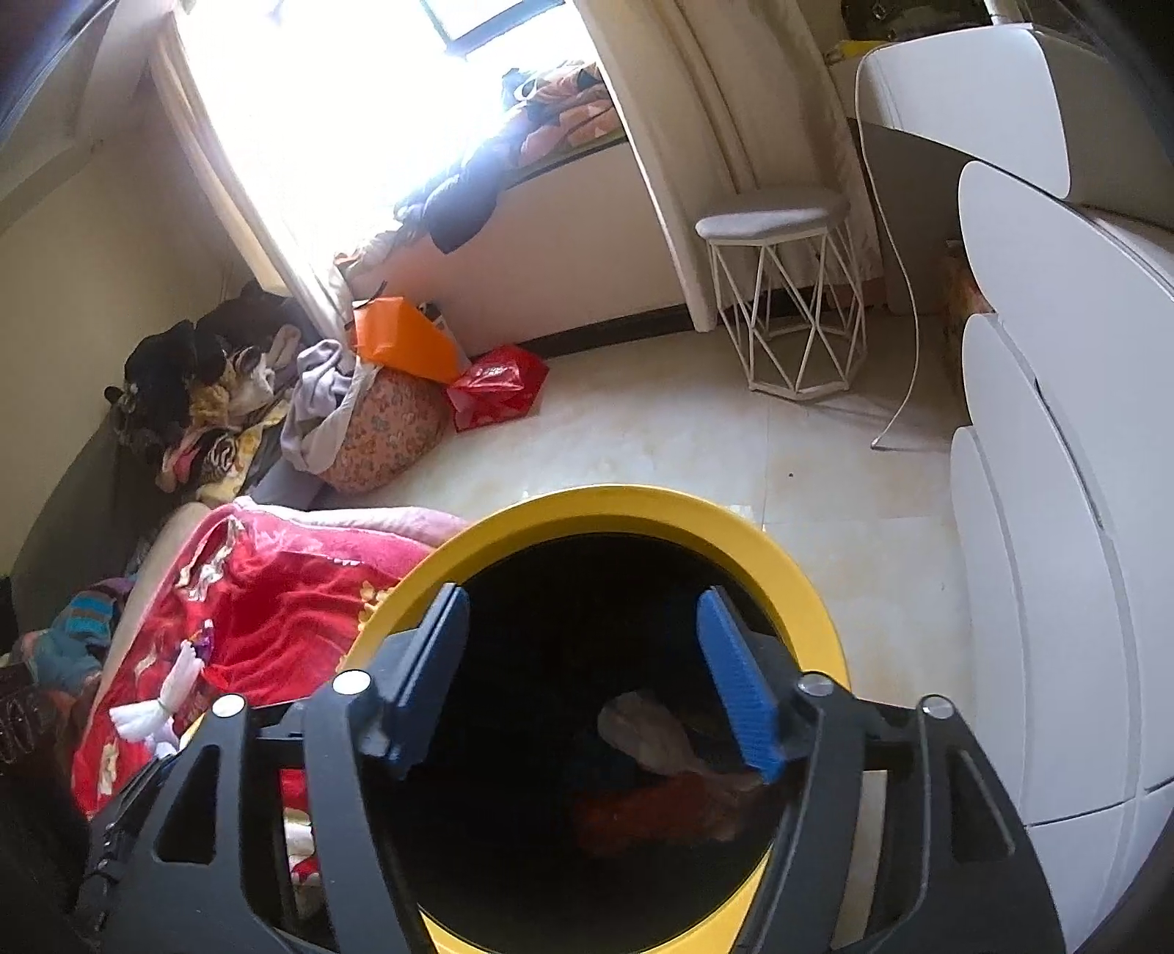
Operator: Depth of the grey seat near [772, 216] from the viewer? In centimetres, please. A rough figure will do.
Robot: Approx. 70 centimetres.
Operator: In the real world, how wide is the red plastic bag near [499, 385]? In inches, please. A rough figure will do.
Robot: Approx. 14 inches.
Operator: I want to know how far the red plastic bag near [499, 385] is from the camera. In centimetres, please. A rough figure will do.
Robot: Approx. 145 centimetres.
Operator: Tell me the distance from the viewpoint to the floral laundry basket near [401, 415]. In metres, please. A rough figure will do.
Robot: Approx. 1.46 metres.
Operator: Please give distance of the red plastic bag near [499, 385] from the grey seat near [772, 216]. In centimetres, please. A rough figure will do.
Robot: Approx. 100 centimetres.
